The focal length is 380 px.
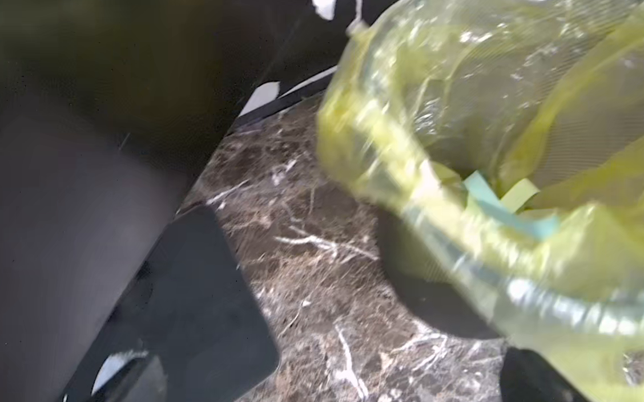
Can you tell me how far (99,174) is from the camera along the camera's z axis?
0.229m

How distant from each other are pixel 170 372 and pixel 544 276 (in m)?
0.389

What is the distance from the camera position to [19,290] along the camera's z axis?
216mm

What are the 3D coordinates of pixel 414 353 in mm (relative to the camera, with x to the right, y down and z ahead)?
(98, 149, 428)

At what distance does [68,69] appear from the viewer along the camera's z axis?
18.6cm

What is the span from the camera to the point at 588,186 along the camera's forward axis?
0.346m

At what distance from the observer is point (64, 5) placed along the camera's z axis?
172mm

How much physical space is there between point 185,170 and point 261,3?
14.2 centimetres

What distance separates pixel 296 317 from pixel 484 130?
0.923ft

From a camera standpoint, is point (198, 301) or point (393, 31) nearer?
point (393, 31)

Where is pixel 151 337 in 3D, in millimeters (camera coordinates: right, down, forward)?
(-191, 140, 450)

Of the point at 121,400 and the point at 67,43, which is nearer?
the point at 121,400

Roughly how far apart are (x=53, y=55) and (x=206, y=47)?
10.5 centimetres

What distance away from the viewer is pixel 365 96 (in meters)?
0.229

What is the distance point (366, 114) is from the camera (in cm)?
22.2

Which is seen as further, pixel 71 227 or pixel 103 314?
pixel 103 314

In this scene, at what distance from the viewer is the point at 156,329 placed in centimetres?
45.3

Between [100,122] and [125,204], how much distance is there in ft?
0.204

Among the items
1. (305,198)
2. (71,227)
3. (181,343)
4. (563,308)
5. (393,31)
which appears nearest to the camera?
(563,308)

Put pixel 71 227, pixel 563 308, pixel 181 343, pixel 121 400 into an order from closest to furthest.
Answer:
pixel 121 400 → pixel 563 308 → pixel 71 227 → pixel 181 343

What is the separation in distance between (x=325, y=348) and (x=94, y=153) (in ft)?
1.018

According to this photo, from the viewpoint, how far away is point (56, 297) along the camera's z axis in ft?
0.788

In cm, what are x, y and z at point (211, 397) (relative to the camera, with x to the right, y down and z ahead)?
(-11.4, 18.7, 42.2)
